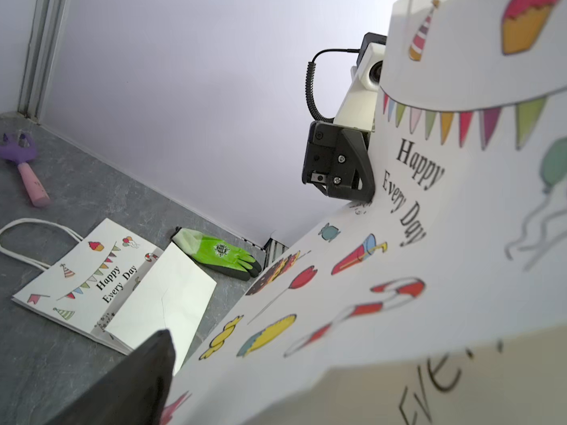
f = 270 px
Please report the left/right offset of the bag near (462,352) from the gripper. Best guess: 4.4 centimetres to the right.
